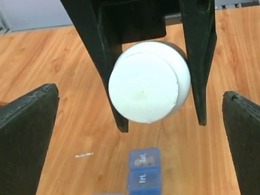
Question: distance gripper fingertips→the raised bottle at pixel x=147, y=82 (centimetres)? Tell me briefly.
Answer: The raised bottle at pixel x=147, y=82 is 1.2 centimetres away.

